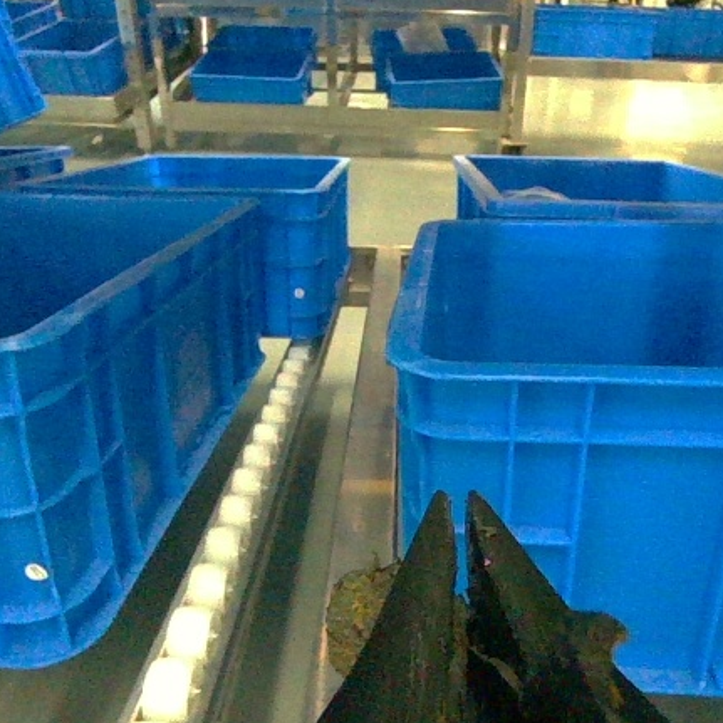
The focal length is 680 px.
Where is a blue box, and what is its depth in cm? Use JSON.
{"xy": [676, 401], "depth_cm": 25.4}
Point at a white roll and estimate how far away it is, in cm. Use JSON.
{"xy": [170, 678], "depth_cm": 32.3}
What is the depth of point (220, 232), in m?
0.520
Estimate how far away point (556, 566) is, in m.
0.287
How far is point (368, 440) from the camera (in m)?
0.514
